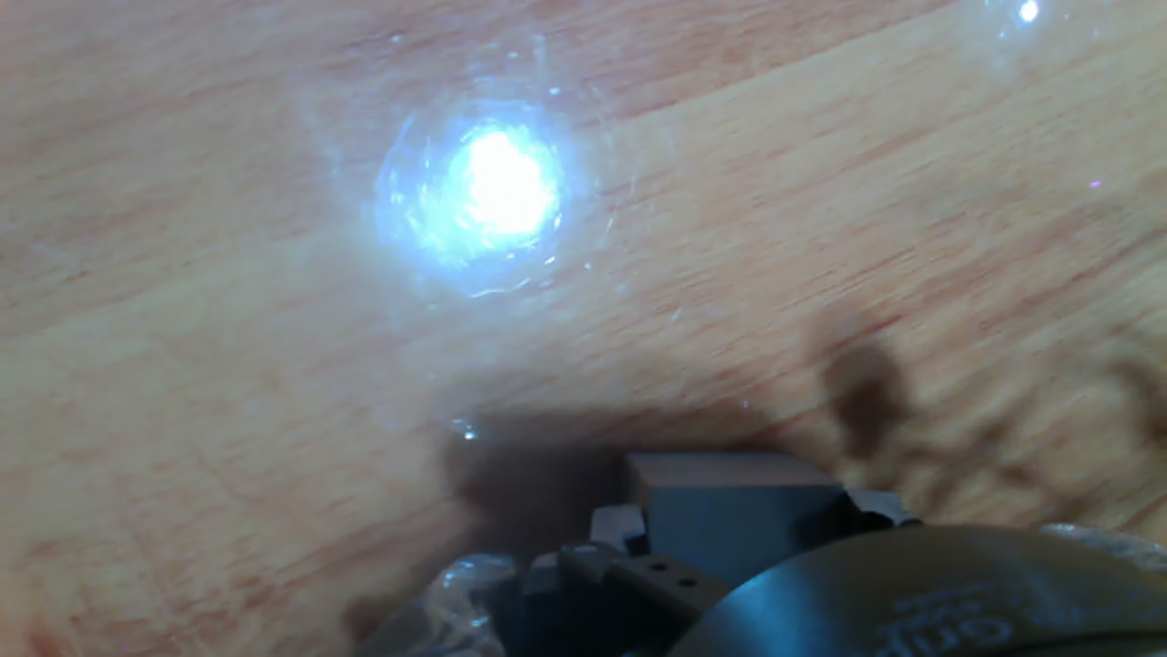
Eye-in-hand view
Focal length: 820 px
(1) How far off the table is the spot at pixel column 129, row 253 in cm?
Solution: ~0.0 cm
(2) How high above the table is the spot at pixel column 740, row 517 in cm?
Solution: ~6.7 cm
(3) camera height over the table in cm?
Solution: ~23.8 cm
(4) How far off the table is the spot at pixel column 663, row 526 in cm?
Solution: ~6.6 cm
